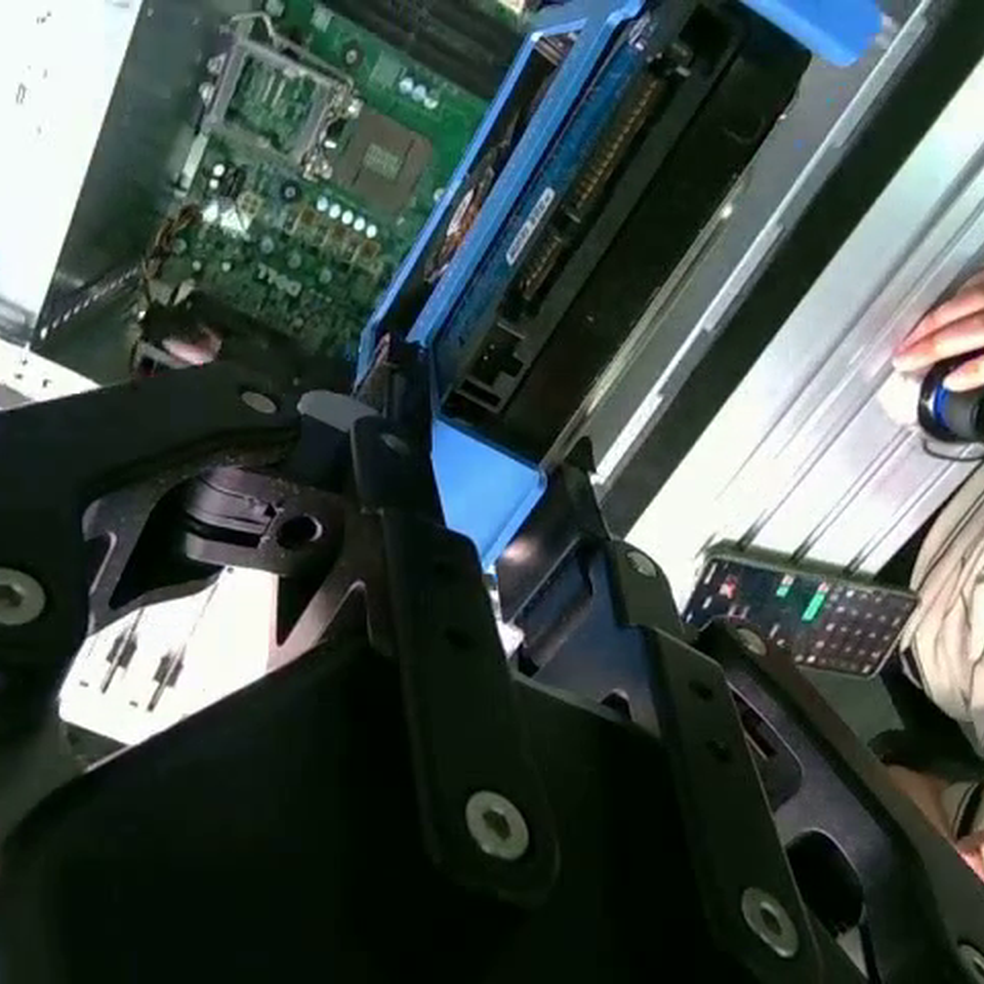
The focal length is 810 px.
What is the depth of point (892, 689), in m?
0.93
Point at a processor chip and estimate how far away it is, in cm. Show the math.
Position in the image: (384, 158)
Edges: (361, 200), (400, 125)
Size in pixels = sqrt((400 - 361)^2 + (200 - 125)^2) = 85 px
Physical size: about 4.3 cm
Distance from the camera = focal length * physical size / size in pixels = 810 * 4.3 / 85 = 41.0 cm
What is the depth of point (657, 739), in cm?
8.9
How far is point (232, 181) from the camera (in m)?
0.43
